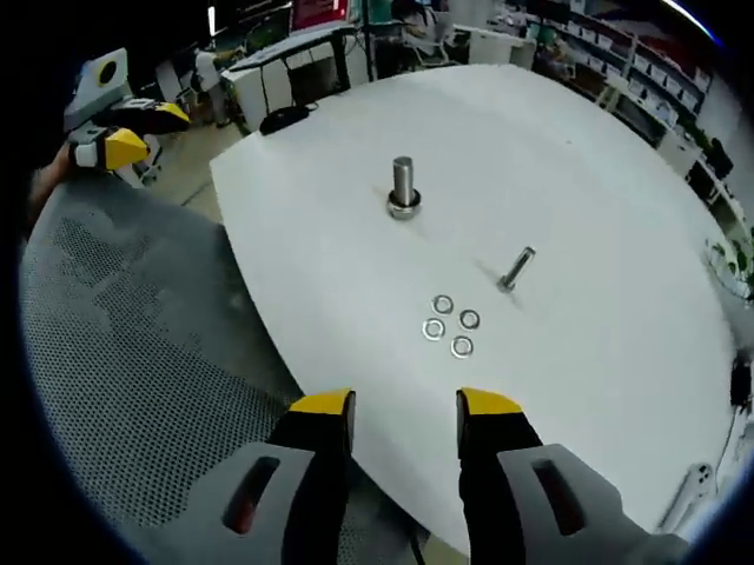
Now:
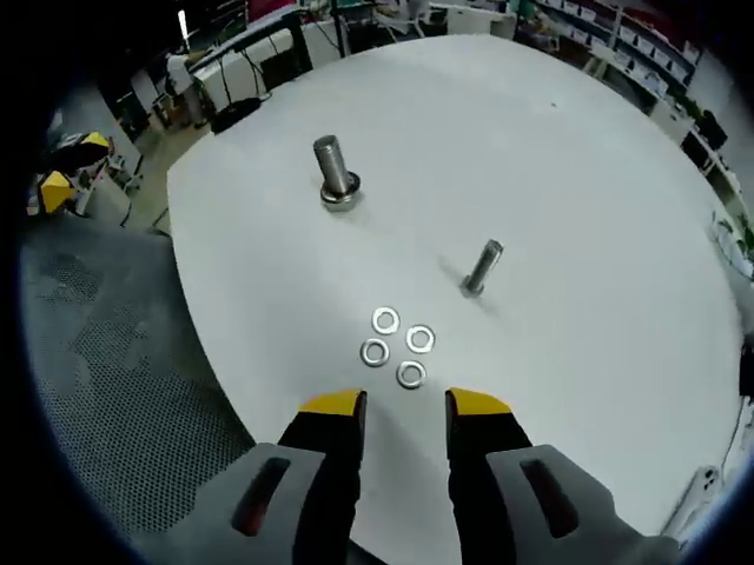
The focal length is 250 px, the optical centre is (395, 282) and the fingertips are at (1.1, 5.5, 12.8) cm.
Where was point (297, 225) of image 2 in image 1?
[363, 226]
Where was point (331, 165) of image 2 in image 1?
[404, 182]
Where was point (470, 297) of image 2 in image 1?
[505, 292]
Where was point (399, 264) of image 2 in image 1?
[451, 264]
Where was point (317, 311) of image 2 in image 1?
[384, 297]
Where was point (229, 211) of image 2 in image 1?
[290, 207]
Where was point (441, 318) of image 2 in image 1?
[483, 307]
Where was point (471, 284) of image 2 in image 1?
[507, 282]
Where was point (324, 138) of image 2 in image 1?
[401, 158]
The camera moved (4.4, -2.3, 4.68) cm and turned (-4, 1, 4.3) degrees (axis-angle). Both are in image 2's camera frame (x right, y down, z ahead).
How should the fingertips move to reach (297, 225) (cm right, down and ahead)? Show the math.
Same point in image 1: (363, 226)
Lens distortion: too large to triangulate
Depth by eye ≈ 20.8 cm
Right of the camera ≈ -8.8 cm
Down from the camera ≈ -5.1 cm
Offset = (right, down, depth) − fingertips = (-8.8, -5.1, 20.8) − (1.1, 5.5, 12.8) = (-9.9, -10.6, 8.0) cm
If I closed now, would that point be between the fingertips? no
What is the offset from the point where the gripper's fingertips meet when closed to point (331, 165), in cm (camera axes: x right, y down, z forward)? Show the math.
Same point in image 1: (404, 182)
Lens distortion: too large to triangulate
Depth by eye ≈ 16.9 cm
Right of the camera ≈ -4.8 cm
Down from the camera ≈ -8.8 cm
Offset = (right, down, depth) − fingertips = (-4.8, -8.8, 16.9) − (1.1, 5.5, 12.8) = (-5.9, -14.3, 4.1) cm
If I closed now, would that point be between the fingertips? no
